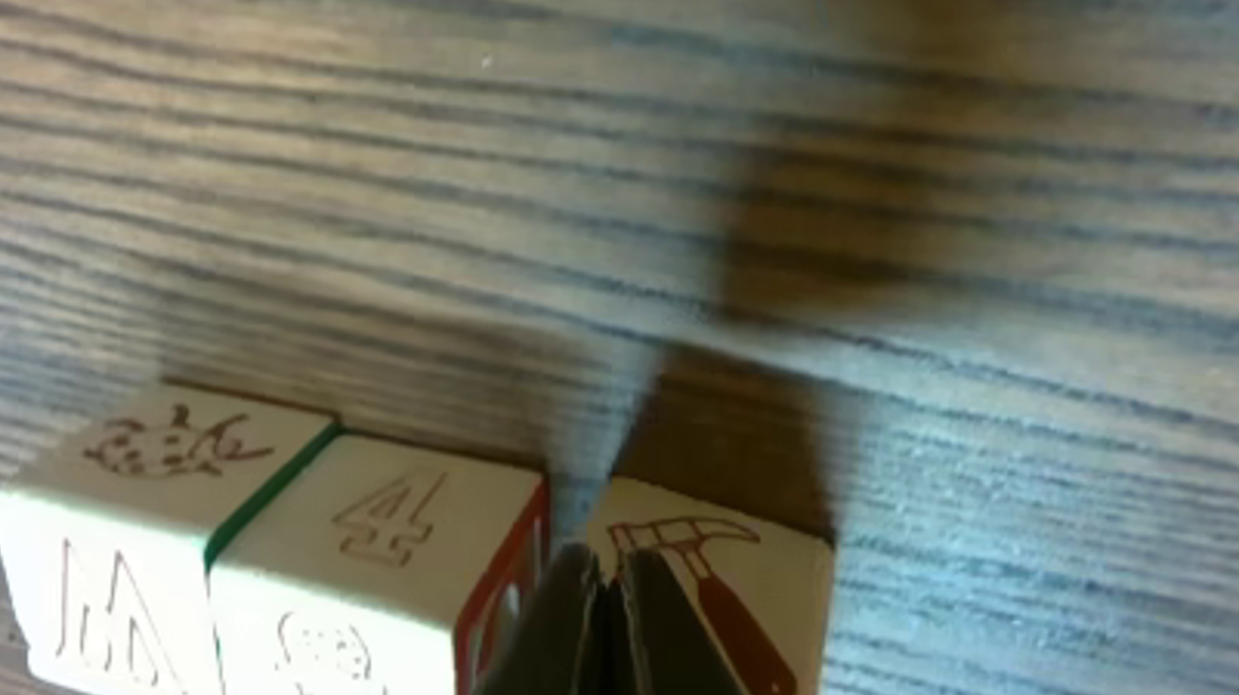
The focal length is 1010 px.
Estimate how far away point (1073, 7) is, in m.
0.094
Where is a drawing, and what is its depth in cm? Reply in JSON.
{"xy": [140, 452], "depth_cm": 12.6}
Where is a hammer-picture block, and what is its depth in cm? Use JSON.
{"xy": [752, 566], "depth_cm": 11.3}
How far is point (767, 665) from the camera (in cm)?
9.9
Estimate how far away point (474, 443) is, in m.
0.132
